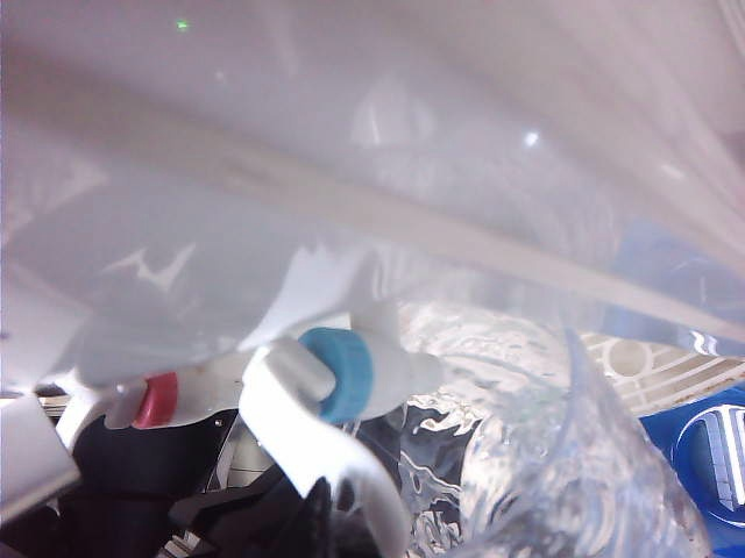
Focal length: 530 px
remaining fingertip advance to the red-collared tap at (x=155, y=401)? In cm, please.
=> 8.0 centimetres
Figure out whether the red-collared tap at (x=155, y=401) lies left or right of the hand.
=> Left
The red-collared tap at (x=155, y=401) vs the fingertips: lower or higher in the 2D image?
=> Higher
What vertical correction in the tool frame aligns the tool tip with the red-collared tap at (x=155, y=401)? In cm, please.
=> 6.0 centimetres down
